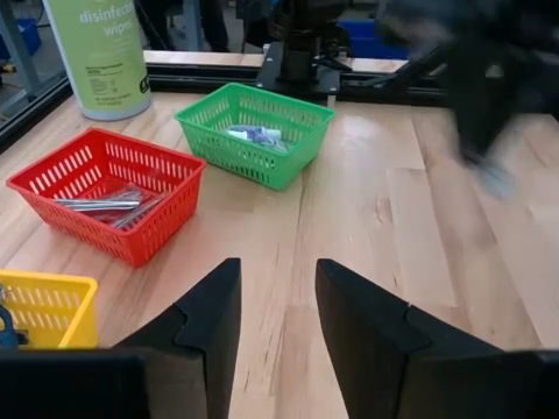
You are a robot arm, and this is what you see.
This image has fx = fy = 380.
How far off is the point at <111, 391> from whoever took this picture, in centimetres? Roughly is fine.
approx. 3 cm

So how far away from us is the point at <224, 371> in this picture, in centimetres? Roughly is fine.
approx. 8 cm

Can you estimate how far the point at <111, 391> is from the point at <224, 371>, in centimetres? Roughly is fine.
approx. 5 cm

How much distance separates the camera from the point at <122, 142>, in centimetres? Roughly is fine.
approx. 38 cm

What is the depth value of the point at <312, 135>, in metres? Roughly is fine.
approx. 0.40 m

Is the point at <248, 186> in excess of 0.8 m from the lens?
no

